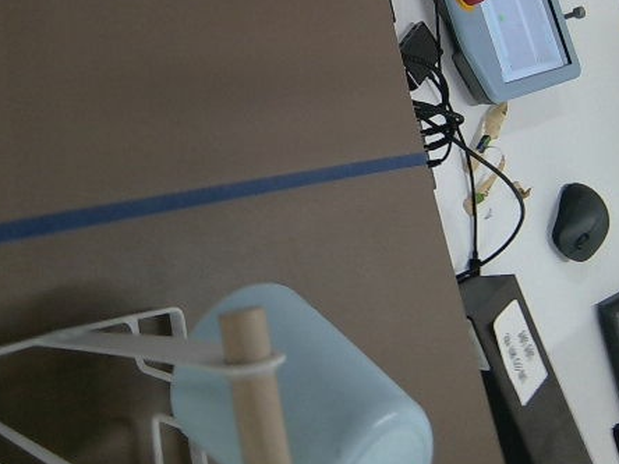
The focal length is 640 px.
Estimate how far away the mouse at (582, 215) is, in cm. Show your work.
Physical size ≈ 9.8 cm
Endpoints: (572, 260), (590, 186)
Apparent size = √((590 - 572)² + (260 - 186)²) = 76 px
Depth = focal length × physical size / apparent size = 640 × 9.8 / 76 = 82.5 cm
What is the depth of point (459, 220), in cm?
68.2
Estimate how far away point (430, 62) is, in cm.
68.9
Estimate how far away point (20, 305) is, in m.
0.311
